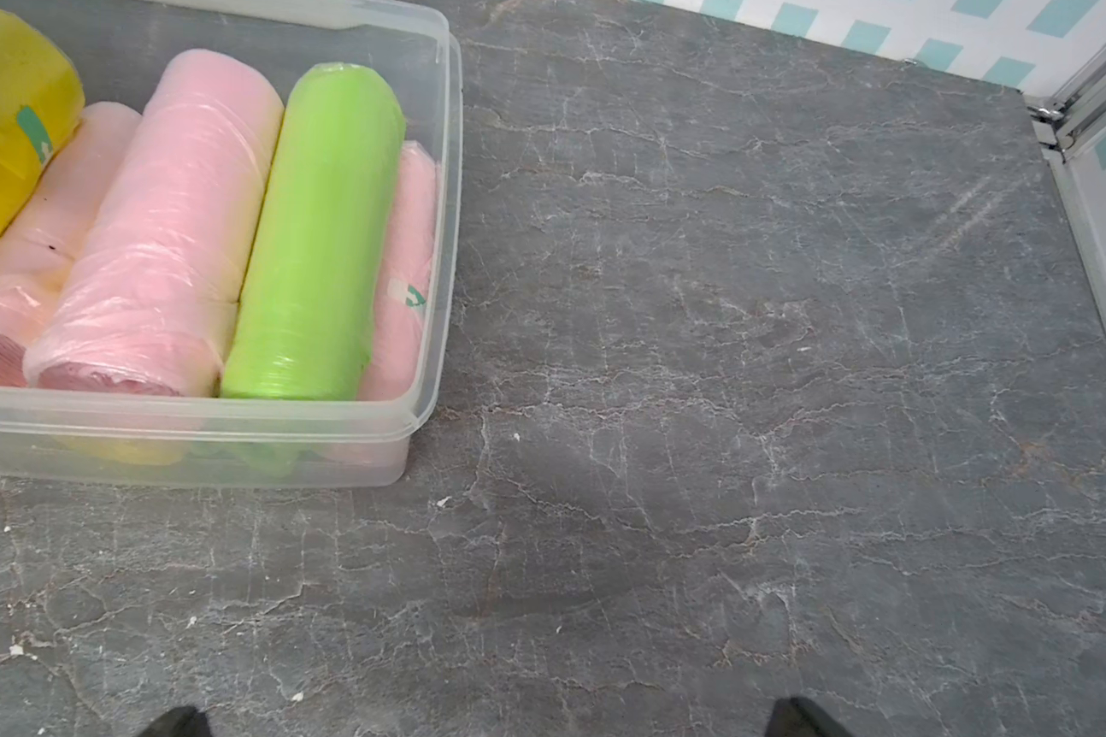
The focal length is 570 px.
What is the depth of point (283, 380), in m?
0.19
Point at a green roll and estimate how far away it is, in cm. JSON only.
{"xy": [301, 352], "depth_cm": 19.4}
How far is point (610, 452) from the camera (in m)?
0.29
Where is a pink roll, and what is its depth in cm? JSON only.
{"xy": [135, 335], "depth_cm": 18.4}
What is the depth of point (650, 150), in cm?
38.1
